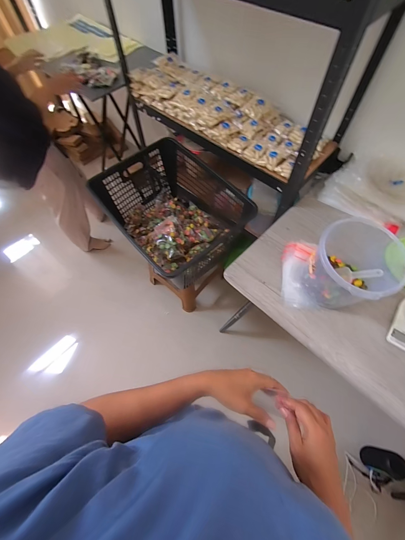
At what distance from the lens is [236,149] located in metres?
0.909

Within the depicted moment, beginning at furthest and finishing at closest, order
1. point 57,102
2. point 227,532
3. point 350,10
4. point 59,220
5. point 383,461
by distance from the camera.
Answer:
point 57,102 → point 59,220 → point 383,461 → point 350,10 → point 227,532

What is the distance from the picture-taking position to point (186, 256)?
103.0 centimetres

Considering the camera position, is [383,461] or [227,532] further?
[383,461]

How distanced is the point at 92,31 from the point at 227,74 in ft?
2.769

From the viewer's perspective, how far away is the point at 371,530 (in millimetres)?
1048

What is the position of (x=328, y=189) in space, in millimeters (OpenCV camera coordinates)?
(455, -290, 900)

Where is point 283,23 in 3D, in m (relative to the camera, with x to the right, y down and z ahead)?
(0.306, -0.935, 0.945)

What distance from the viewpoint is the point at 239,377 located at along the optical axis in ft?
1.326

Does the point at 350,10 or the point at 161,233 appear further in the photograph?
the point at 161,233

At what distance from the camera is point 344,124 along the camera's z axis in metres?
0.875

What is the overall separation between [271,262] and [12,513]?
773mm

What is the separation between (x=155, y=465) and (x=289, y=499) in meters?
0.141

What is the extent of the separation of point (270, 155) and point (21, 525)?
96.8 centimetres

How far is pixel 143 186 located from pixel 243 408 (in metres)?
1.039

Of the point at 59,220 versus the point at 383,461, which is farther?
the point at 59,220

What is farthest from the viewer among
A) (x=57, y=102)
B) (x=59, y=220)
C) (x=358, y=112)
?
(x=57, y=102)

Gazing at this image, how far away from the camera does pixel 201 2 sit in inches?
38.69

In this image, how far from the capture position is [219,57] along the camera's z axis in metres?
1.116

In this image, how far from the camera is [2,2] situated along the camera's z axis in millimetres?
1569

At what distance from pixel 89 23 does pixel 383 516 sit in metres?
2.789

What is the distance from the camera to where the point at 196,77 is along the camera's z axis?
102.0 centimetres

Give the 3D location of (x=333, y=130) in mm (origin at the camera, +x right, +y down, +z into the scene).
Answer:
(471, -503, 899)
